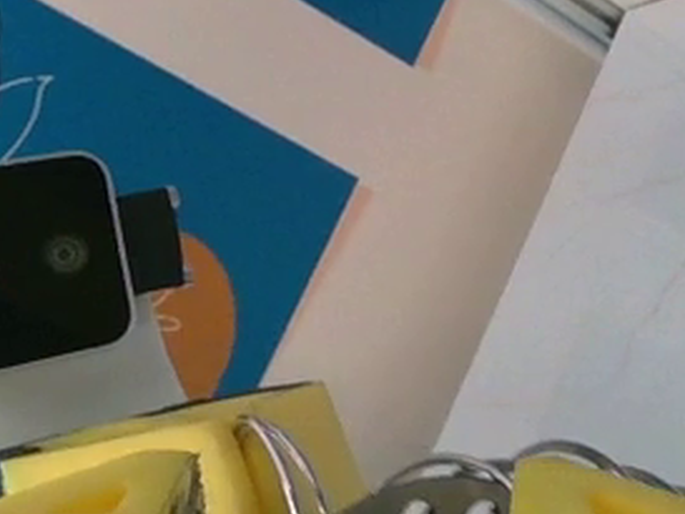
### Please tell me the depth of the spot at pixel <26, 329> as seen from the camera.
That's 20.1 cm.

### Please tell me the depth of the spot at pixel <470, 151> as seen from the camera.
That's 85.9 cm.

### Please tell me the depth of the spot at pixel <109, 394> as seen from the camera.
That's 20.8 cm.

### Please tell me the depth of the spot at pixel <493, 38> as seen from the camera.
That's 86.3 cm.

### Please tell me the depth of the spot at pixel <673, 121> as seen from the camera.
That's 69.6 cm.

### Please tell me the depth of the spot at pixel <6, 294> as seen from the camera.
That's 20.0 cm.

